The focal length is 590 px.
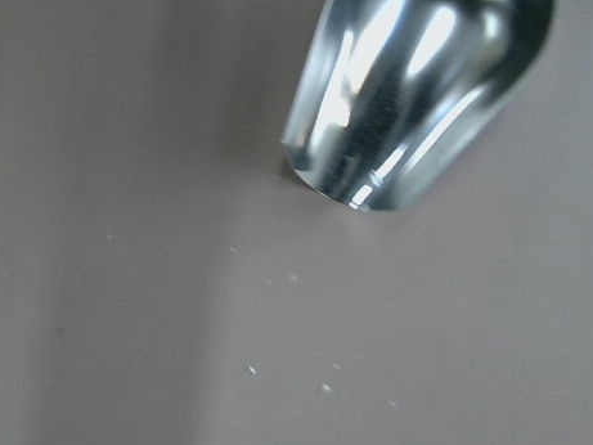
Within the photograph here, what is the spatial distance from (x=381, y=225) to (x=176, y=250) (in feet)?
0.355

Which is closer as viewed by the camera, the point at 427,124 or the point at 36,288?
the point at 427,124

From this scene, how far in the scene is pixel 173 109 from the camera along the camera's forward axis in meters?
0.307

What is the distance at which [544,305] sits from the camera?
0.316m

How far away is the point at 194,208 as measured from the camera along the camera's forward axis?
31.1cm

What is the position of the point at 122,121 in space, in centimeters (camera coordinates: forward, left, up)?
(30.8, 9.1, 5.3)

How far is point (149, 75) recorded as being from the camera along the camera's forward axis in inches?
12.04

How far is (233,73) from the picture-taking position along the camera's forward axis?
30.6 cm

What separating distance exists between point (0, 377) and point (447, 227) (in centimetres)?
25.4

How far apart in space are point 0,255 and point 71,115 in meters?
0.085

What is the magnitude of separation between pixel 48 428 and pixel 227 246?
0.467ft

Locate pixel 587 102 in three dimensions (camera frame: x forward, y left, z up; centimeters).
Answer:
(30.8, -14.6, 6.1)

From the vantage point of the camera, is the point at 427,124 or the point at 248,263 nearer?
the point at 427,124

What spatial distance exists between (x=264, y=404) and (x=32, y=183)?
0.171 m

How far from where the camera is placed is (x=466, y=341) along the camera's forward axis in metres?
0.317

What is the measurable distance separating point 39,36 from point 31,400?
0.196 m

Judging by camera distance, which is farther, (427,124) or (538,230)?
(538,230)

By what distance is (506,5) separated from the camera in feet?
0.912

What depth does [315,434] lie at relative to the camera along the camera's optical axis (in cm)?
32.1

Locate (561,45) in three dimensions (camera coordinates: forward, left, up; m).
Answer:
(0.306, -0.132, 0.089)

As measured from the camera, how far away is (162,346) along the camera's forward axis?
317mm
